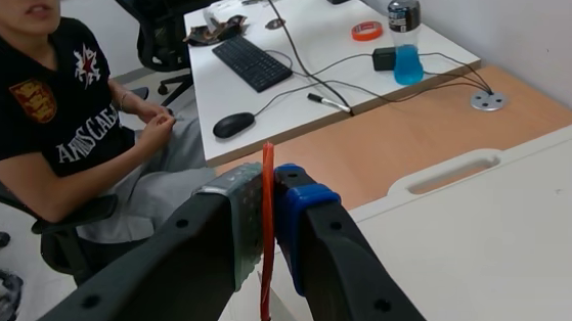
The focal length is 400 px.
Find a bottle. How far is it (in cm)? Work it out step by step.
Pixel: (404, 13)
Opposite edges: (393, 35), (418, 33)
Size in pixels = √((418 - 393)² + (35 - 33)²) = 25 px
Physical size ≈ 5.6 cm
Distance = focal length × physical size / size in pixels = 400 × 5.6 / 25 = 89.6 cm
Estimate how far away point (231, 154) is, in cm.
91.1
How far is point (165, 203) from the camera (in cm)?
108.7
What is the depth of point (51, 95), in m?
0.964
